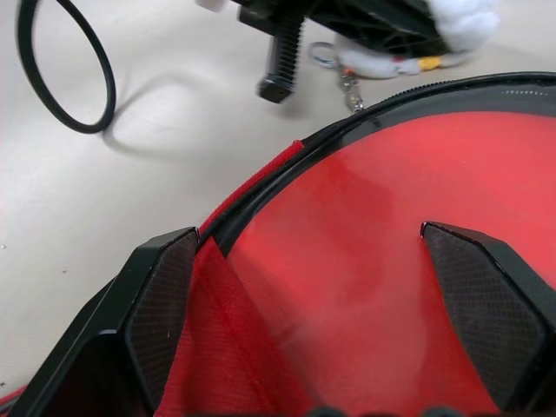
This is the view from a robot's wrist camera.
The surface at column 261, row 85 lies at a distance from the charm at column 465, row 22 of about 89 millimeters.
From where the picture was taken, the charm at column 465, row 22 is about 142 millimeters away.
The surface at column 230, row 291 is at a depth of 99 millimeters.
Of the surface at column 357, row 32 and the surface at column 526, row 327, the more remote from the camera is the surface at column 357, row 32.
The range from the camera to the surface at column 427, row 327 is 89 millimeters.
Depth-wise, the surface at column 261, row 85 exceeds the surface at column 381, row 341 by 54 millimeters.
